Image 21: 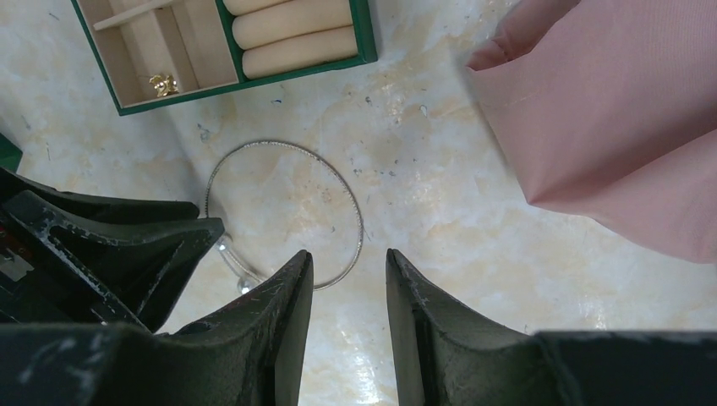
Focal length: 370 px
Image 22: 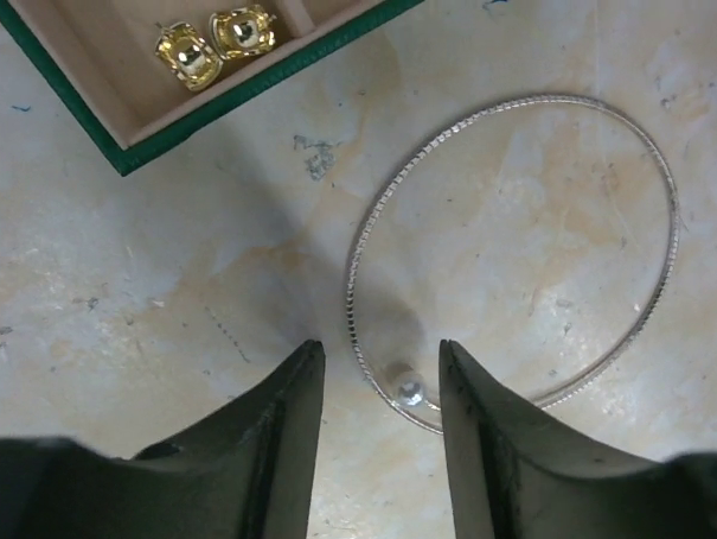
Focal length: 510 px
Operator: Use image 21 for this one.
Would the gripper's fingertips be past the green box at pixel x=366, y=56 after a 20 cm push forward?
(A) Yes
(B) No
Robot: (A)
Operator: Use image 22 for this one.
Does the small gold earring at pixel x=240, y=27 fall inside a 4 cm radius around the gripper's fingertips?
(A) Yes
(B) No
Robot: (B)
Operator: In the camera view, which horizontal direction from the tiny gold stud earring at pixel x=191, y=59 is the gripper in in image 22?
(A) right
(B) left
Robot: (A)
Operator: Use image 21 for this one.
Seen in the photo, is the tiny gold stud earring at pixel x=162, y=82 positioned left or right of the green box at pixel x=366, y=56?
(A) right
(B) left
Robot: (B)
